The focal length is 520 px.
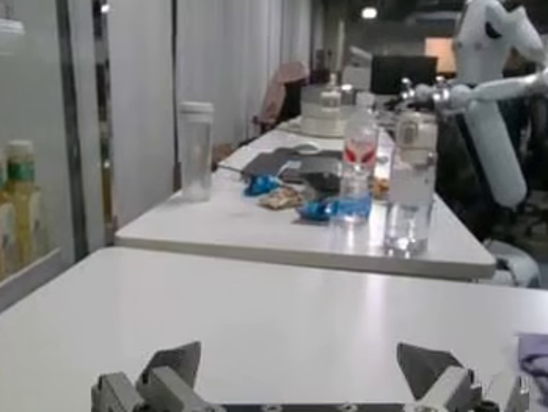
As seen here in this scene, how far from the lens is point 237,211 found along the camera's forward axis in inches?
39.18

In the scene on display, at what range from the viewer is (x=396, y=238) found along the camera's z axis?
80.5cm

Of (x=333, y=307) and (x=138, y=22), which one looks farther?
(x=138, y=22)

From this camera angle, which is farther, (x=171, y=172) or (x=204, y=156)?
(x=171, y=172)

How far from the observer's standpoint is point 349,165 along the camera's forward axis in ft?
3.08

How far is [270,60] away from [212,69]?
2165 millimetres

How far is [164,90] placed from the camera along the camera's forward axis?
119.99 inches

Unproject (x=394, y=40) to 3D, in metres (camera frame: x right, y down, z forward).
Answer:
(1.396, -1.907, 6.089)

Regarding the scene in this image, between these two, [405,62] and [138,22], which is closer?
[138,22]

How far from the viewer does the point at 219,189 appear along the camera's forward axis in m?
1.18

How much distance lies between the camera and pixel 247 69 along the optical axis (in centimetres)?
495.0

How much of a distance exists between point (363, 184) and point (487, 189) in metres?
1.64

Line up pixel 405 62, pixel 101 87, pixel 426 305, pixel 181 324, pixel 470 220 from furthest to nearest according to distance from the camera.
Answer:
pixel 405 62
pixel 470 220
pixel 101 87
pixel 426 305
pixel 181 324

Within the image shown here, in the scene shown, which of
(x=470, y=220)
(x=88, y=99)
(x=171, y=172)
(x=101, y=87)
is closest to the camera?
(x=101, y=87)

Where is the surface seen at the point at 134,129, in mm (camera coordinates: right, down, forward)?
(-728, -393, 2702)

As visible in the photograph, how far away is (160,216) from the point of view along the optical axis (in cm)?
94.9

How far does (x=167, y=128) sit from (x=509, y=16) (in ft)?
6.33

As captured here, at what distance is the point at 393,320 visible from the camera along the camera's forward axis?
1.829 ft

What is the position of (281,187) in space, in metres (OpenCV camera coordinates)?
(0.016, -0.037, 1.091)

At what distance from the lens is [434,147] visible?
77.8 centimetres

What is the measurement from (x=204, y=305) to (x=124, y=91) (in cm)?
218.8

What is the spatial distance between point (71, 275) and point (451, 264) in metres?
0.53

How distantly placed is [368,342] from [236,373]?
0.14 meters
